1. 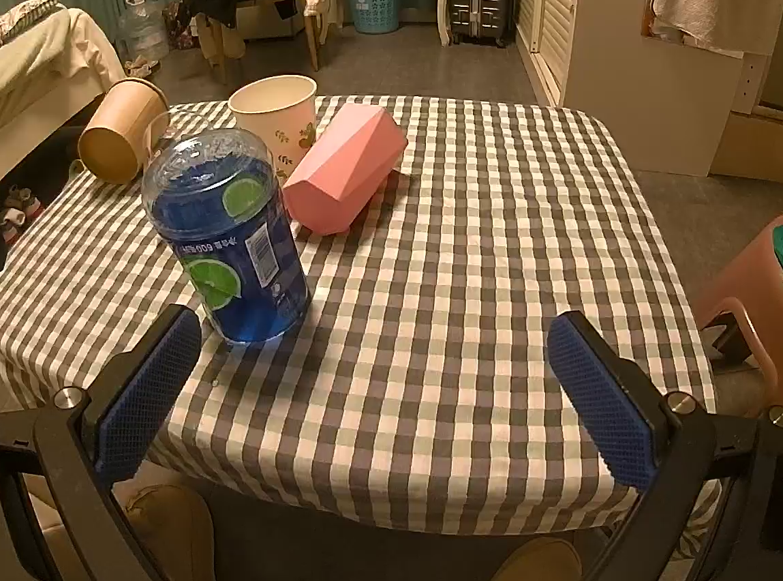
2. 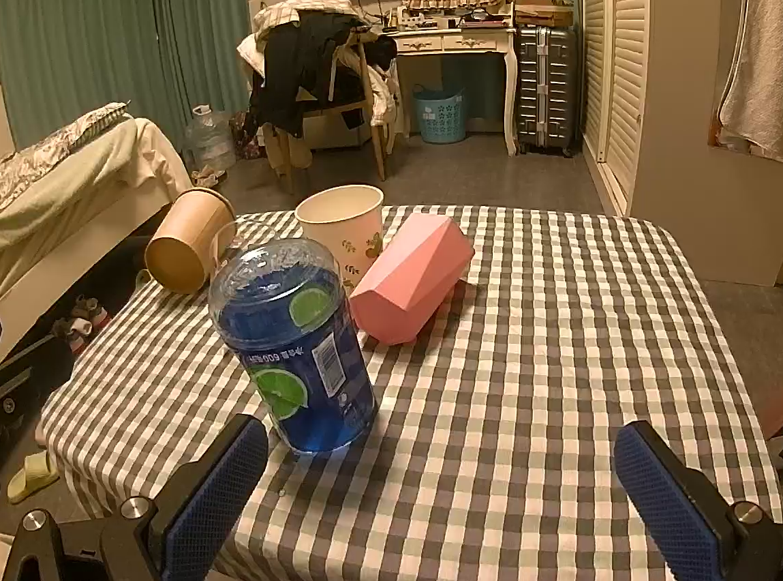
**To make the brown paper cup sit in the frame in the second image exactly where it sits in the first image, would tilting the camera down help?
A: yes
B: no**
A

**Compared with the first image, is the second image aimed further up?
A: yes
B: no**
A

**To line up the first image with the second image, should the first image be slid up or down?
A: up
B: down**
B

